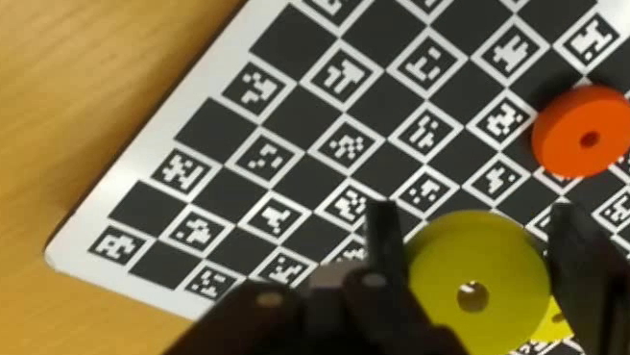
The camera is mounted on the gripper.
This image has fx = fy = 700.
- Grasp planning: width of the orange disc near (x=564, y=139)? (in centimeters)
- 3.7 cm
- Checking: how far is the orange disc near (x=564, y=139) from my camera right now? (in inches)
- 9.7 in
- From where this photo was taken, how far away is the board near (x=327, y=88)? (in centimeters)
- 22.6 cm
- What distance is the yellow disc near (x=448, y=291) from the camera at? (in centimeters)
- 15.9 cm
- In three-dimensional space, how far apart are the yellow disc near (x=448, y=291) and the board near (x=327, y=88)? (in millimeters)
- 89 mm
